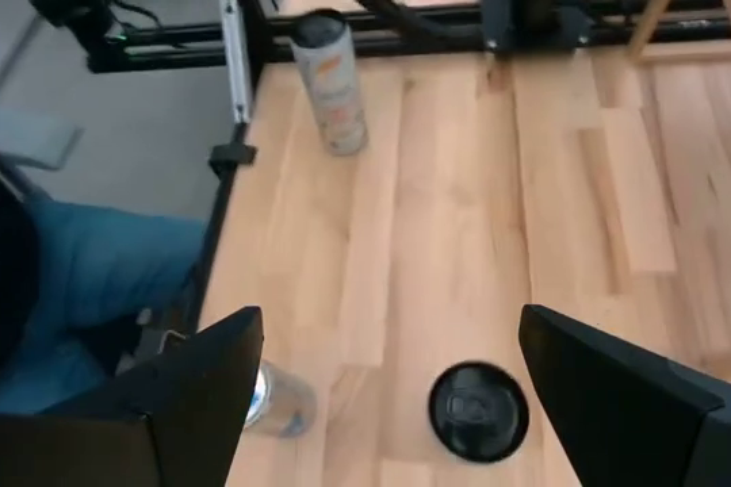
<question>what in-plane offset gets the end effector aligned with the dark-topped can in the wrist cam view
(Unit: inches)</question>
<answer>2.2 to the right, then 4.4 down</answer>
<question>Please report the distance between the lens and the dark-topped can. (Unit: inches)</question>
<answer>9.4</answer>
